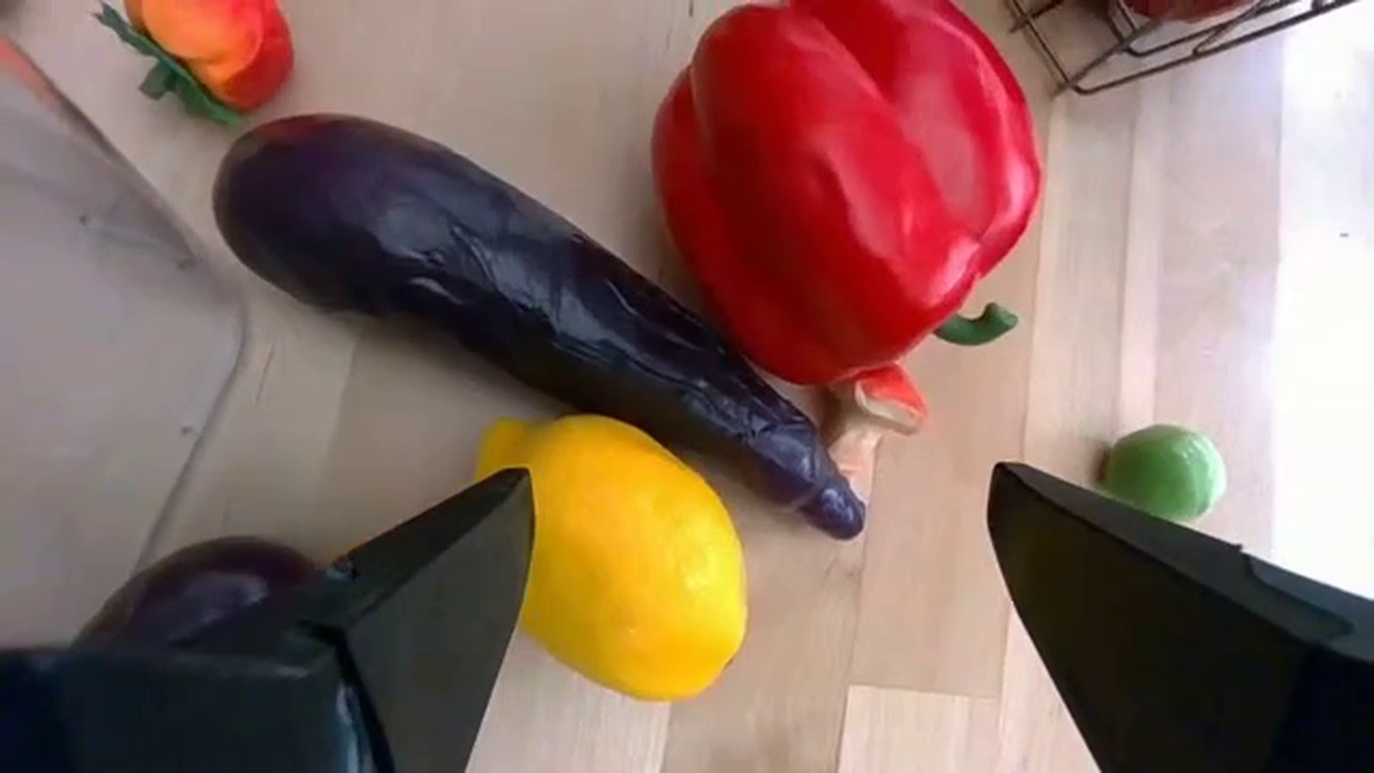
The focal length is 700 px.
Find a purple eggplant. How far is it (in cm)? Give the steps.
Pixel: (370, 222)
Edge pixels: (227, 159), (801, 412)
Span in the image = sqrt((801 - 227)^2 + (412 - 159)^2) = 627 px
Actual span: about 13.8 cm
Distance from the camera = focal length * actual span / span in the image = 700 * 13.8 / 627 = 15.4 cm
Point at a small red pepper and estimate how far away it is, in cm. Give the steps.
Pixel: (846, 157)
Edge pixels: (717, 315), (1008, 71)
Span in the image = sqrt((1008 - 717)^2 + (315 - 71)^2) = 380 px
Actual span: about 7.8 cm
Distance from the camera = focal length * actual span / span in the image = 700 * 7.8 / 380 = 14.4 cm
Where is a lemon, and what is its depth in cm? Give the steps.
Pixel: (632, 613)
Edge pixels: (581, 418), (664, 698)
Span in the image = sqrt((664 - 581)^2 + (698 - 418)^2) = 292 px
Actual span: about 6.1 cm
Distance from the camera = focal length * actual span / span in the image = 700 * 6.1 / 292 = 14.6 cm
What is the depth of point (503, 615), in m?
0.095
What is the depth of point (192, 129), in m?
0.172
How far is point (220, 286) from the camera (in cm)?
16.9
